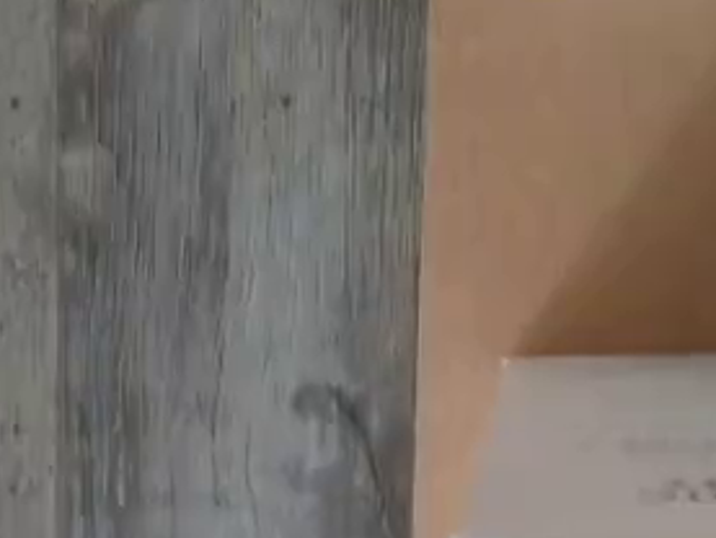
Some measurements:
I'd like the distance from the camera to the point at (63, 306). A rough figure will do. 391 mm
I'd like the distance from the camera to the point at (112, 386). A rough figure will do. 391 mm
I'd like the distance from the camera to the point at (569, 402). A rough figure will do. 228 mm
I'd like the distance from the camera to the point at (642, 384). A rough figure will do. 250 mm
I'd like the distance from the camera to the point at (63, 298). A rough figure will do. 391 mm
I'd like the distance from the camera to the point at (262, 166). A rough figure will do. 386 mm
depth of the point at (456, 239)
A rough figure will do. 312 mm
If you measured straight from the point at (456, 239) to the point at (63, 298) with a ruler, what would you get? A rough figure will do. 121 mm
